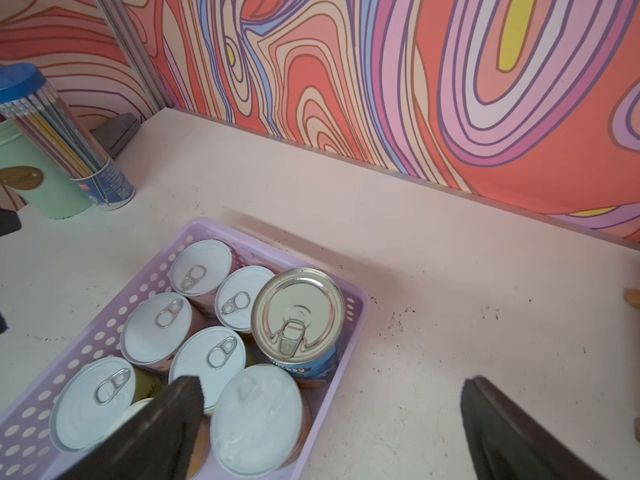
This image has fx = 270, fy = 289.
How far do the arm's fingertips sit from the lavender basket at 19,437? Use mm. I estimate 348 mm.
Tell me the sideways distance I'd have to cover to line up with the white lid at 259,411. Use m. That's 0.066 m left.
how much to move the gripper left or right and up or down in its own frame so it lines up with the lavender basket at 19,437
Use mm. The gripper should go 291 mm left and 173 mm down.
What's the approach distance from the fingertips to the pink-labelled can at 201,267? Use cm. Something like 22.4 cm.
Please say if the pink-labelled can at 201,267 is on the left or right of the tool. I'd say left.
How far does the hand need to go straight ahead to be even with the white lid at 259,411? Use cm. Something like 7.9 cm.
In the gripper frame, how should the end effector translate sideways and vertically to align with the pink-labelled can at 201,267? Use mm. Shift 172 mm left and 92 mm down.
